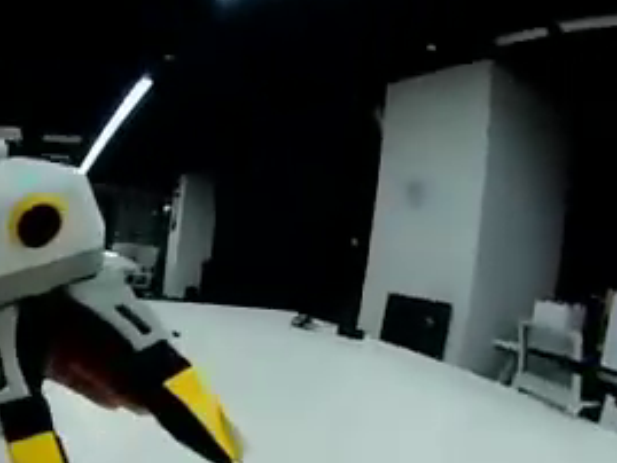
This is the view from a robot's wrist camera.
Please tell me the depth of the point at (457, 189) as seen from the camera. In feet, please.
9.8 feet
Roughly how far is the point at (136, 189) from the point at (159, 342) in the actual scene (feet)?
18.5 feet
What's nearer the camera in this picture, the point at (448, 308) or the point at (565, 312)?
The point at (565, 312)
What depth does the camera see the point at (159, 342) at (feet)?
0.7 feet
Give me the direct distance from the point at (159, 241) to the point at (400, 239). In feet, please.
10.6 feet
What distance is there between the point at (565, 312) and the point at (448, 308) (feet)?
2.4 feet
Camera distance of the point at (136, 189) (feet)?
18.0 feet
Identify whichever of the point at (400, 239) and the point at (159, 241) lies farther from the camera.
The point at (159, 241)
